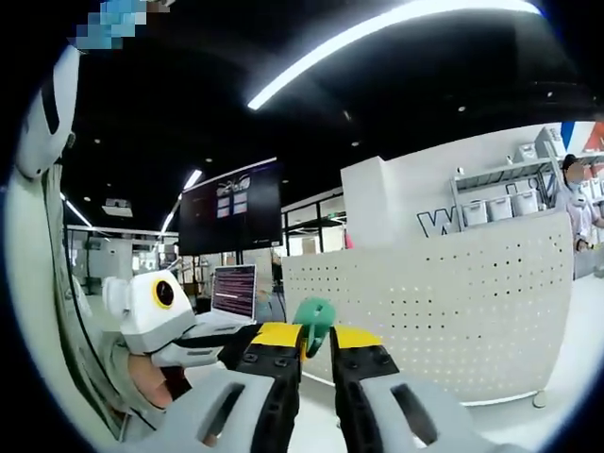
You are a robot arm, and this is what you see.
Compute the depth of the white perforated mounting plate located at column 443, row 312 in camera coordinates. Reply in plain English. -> Measured from the camera, the white perforated mounting plate located at column 443, row 312 is 28.2 cm away.
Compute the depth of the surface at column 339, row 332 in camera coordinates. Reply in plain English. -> Measured from the camera, the surface at column 339, row 332 is 9.4 cm away.
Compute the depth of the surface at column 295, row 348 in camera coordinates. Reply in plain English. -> Measured from the camera, the surface at column 295, row 348 is 7.5 cm away.
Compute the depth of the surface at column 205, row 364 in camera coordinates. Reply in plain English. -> Measured from the camera, the surface at column 205, row 364 is 9.7 cm away.
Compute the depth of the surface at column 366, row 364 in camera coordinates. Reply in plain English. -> Measured from the camera, the surface at column 366, row 364 is 6.3 cm away.
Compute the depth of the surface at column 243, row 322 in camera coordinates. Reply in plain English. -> Measured from the camera, the surface at column 243, row 322 is 73.0 cm away.
